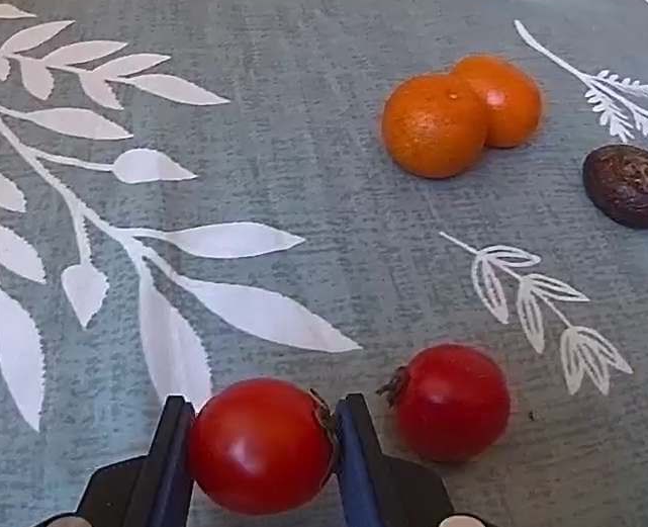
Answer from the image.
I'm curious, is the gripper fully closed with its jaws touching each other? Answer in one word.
No
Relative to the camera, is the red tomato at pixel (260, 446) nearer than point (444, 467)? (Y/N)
Y
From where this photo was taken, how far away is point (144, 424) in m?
0.144 m
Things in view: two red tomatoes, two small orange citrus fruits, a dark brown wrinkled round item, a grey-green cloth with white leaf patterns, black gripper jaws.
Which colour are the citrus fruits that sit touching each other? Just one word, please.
Orange
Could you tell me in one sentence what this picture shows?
A gripper's dark jaws are around a red tomato on a grey-green cloth with white leaf patterns, with another red tomato, two orange citrus fruits and a dark brown roundish item nearby.
